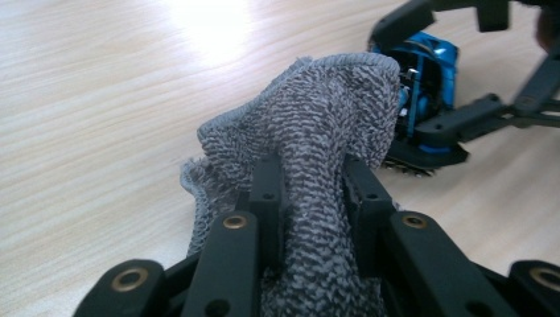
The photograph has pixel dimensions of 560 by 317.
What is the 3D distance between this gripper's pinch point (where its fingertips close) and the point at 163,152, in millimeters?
104

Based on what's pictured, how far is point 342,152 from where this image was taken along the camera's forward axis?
8.6cm

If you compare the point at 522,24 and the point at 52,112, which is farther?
the point at 522,24

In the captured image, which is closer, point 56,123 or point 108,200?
point 108,200

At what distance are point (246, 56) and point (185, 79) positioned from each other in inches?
2.05

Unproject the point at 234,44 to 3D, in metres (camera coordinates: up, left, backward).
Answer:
(0.093, 0.037, -0.233)

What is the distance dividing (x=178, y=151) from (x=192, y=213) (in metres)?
0.042

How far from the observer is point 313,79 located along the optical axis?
0.291ft

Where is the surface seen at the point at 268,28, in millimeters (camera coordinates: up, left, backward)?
(113, 10, -247)

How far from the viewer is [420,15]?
186 mm

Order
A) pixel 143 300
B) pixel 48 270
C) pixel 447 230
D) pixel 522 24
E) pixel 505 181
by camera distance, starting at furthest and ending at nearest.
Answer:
1. pixel 522 24
2. pixel 505 181
3. pixel 447 230
4. pixel 48 270
5. pixel 143 300

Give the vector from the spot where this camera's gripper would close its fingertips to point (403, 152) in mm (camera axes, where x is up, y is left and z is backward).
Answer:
(11, -58, -44)

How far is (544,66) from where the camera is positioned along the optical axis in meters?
0.139

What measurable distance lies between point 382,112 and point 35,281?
173mm

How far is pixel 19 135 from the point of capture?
0.566 ft

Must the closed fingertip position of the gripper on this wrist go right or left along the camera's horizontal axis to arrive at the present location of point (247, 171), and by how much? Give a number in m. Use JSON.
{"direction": "left", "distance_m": 0.021}

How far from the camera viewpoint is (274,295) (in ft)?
0.213

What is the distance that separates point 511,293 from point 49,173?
0.207 m

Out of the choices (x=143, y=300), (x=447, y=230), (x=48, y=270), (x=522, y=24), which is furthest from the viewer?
(x=522, y=24)

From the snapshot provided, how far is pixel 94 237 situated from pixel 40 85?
0.394 ft

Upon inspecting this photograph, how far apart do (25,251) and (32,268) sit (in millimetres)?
10

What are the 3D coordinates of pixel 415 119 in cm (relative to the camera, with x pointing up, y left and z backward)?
(2.4, -8.2, -17.2)

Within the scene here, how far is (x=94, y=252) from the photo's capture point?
0.475 ft

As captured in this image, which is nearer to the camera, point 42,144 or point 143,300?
point 143,300

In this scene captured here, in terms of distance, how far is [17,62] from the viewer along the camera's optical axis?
7.87 inches

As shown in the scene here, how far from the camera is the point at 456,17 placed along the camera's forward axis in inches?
11.25

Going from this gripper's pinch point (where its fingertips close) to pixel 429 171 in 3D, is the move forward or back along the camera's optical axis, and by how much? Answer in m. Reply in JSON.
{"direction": "forward", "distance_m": 0.061}
